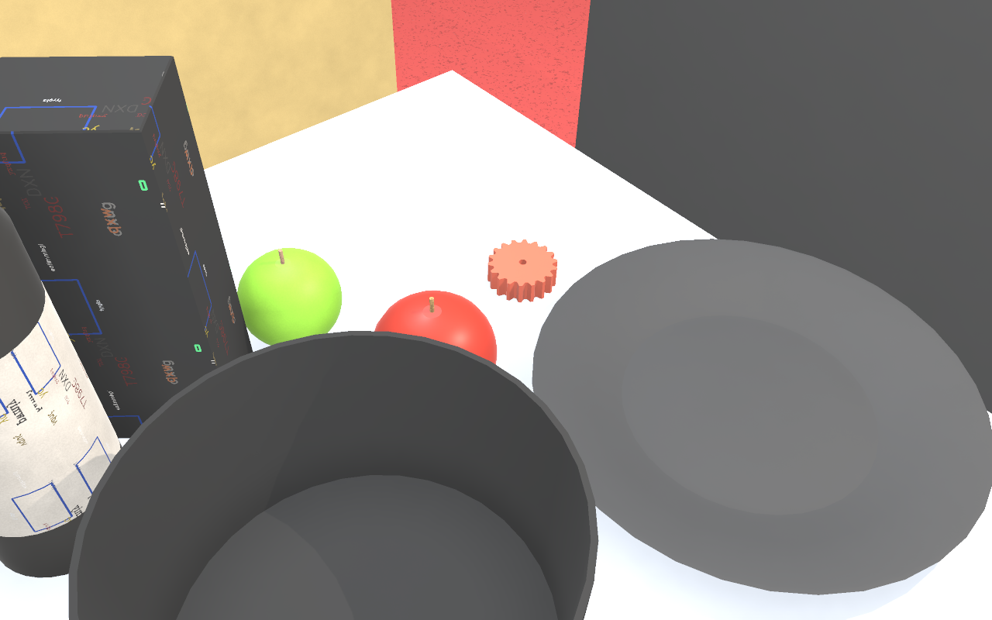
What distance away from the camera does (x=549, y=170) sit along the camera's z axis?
69.1 cm

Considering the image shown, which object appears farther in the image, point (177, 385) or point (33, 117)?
point (177, 385)

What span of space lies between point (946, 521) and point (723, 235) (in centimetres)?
49.6

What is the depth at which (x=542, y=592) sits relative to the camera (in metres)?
0.427

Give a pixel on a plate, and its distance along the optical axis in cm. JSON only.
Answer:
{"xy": [766, 416], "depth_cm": 51.0}

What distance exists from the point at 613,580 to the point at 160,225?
0.283 meters

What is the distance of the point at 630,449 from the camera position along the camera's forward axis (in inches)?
19.20

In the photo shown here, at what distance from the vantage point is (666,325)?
0.562 metres

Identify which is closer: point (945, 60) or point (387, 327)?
point (387, 327)

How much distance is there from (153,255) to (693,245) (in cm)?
35.7

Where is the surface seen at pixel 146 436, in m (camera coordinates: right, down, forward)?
(-0.149, 0.054, 0.359)

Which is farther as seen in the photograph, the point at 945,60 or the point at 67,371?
the point at 945,60

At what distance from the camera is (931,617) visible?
42.7 centimetres

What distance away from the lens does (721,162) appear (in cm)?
85.7

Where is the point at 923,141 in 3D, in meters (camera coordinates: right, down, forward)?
(0.345, -0.136, 0.683)

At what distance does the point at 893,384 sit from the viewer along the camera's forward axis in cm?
52.4

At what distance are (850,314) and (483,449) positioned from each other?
0.282 metres

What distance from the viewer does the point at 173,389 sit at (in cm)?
46.5

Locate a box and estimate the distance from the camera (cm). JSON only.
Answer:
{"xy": [119, 224], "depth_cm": 38.3}
